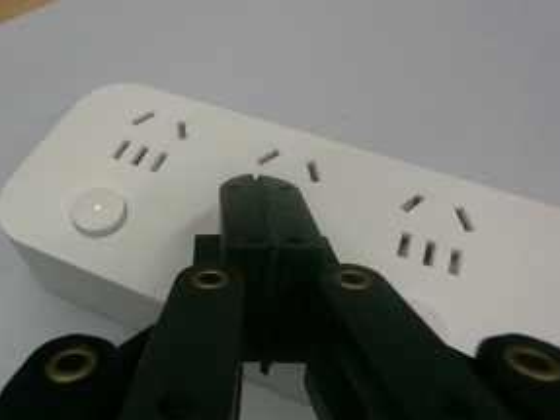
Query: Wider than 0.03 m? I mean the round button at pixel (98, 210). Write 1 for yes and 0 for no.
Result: 0
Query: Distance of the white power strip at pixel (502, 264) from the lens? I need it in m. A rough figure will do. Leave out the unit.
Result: 0.11
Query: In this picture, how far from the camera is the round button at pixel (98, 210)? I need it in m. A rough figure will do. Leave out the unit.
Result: 0.12
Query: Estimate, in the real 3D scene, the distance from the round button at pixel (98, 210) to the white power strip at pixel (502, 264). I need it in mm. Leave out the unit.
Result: 108
